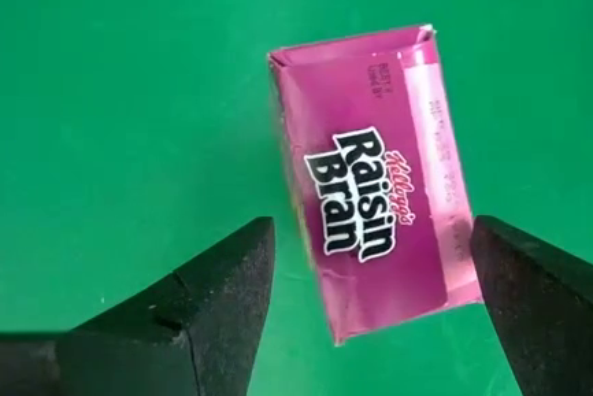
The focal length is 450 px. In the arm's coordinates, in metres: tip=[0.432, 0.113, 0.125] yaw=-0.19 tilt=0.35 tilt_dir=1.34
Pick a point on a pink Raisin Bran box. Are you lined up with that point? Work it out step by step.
Pink Raisin Bran box: at (373, 181)
Spot straight below the gripper: (385, 238)
Error right in the picture ≈ -0.004 m
Error up in the picture ≈ 0.014 m
Picture right, in the arm's axes = (cos(yaw), sin(yaw)) = (cos(-0.19), sin(-0.19)) = (0.982, -0.189)
Picture up, in the arm's axes = (-sin(yaw), cos(yaw)) = (0.189, 0.982)
Move = error right * picture right + error up * picture up = -0.004 * (0.982, -0.189) + 0.014 * (0.189, 0.982) = (-0.001, 0.015) m
Goal = tip + move = (0.432, 0.113) + (-0.001, 0.015) = (0.431, 0.128) m
Length of the move = sqrt((-0.001)^2 + 0.015^2) = 0.015 m
Lined up (within 0.02 m)? 0.015 < 0.02, so yes
